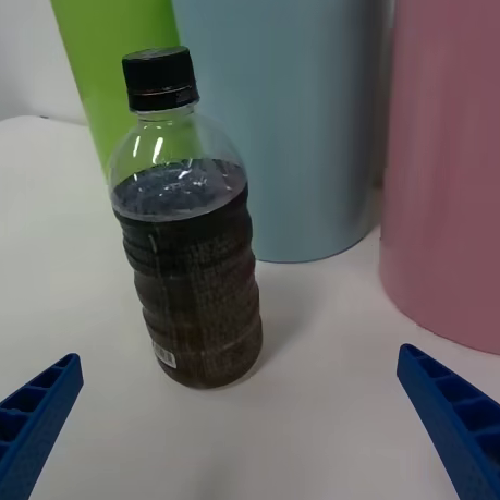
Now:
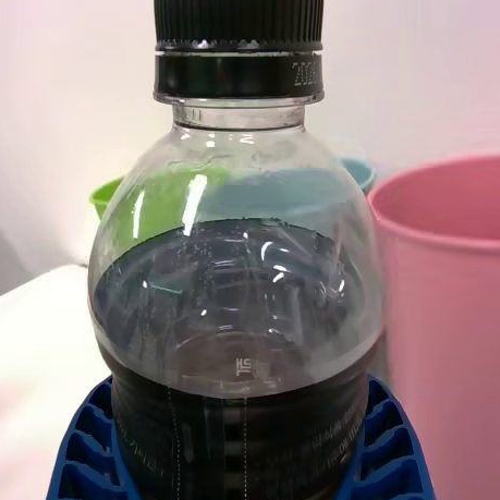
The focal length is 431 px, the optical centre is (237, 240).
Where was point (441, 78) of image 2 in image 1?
out of view
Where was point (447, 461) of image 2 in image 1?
[448, 253]
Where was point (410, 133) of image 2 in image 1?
out of view
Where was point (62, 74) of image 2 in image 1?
out of view
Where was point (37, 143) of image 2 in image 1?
out of view
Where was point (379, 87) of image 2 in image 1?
out of view
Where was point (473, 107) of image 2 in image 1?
out of view
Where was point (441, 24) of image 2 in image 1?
out of view
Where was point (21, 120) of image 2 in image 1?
out of view
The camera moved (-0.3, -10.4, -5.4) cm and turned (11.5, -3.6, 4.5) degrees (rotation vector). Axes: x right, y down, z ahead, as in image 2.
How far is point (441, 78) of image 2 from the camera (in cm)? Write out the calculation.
Match in image 1: out of view, so can't triangulate
Depth by eye ≈ 35.6 cm
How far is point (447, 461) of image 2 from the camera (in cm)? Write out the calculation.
Match in image 1: (448, 253)
Lens distortion: small
Corrected for the turn = (448, 253) rotated by (-11.5, 3.6, -4.5) degrees = (492, 324)
Shift in y = 324 - 461 = -137 px
Pixels from centre = 324 - 240 = 84 px
Depth = (focal length * move down - pixels from centre * move ahead) / shift = (431 * (-10.4) - 84 * (-5.4)) / (-137) = (-4482.4 - (-453.6)) / (-137) = -4028.8 / (-137) = 29.4 cm
